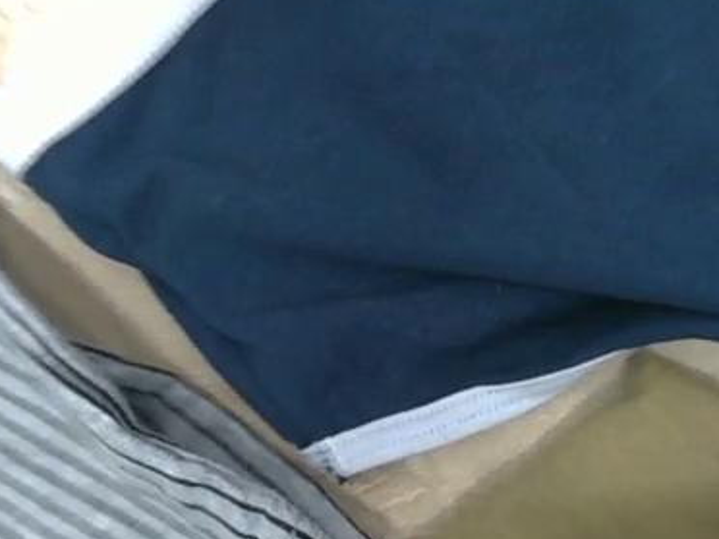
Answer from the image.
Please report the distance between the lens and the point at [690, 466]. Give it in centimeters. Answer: 15.9 cm
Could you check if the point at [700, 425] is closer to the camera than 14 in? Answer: yes
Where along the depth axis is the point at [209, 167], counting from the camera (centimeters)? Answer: 15.8 cm
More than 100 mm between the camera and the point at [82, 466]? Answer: yes
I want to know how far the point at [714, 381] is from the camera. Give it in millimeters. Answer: 166 mm
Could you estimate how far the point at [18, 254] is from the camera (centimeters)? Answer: 17.2 cm
